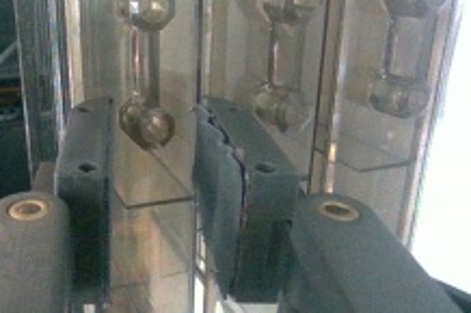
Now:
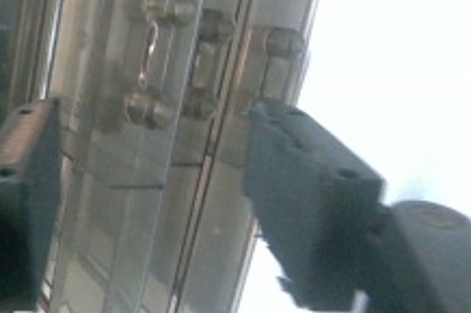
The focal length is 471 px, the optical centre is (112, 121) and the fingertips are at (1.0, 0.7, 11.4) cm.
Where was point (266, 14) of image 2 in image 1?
out of view
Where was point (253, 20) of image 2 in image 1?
out of view
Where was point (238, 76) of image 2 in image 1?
[345, 53]
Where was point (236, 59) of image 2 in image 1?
[338, 31]
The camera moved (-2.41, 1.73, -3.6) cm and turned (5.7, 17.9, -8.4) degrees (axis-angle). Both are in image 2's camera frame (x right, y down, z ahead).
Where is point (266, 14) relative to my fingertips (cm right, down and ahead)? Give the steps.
Match in image 1: out of view, so can't triangulate
Estimated depth: about 16.6 cm
Right of the camera = (x - centre x) * depth / focal length = (266 - 112) * 16.6 / 471 = 5.4 cm
Down from the camera = (y - centre y) * depth / focal length = (14 - 121) * 16.6 / 471 = -3.8 cm
Offset = (right, down, depth) - fingertips = (5.4, -3.8, 16.6) - (1.0, 0.7, 11.4) = (4.4, -4.5, 5.2) cm
Between the fingers? no
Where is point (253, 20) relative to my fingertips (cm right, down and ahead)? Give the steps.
Match in image 1: out of view, so can't triangulate
Estimated depth: about 16.3 cm
Right of the camera = (x - centre x) * depth / focal length = (253 - 112) * 16.3 / 471 = 4.9 cm
Down from the camera = (y - centre y) * depth / focal length = (20 - 121) * 16.3 / 471 = -3.5 cm
Offset = (right, down, depth) - fingertips = (4.9, -3.5, 16.3) - (1.0, 0.7, 11.4) = (3.9, -4.2, 4.9) cm
Between the fingers? no
